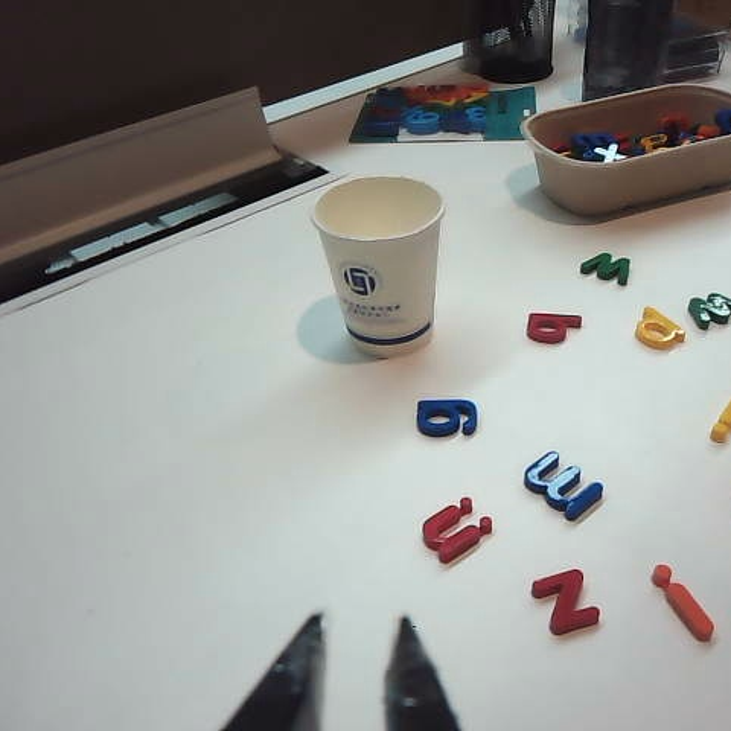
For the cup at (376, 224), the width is 2.3 in.
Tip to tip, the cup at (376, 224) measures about 4.1 in.
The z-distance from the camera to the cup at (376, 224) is 16.2 in.
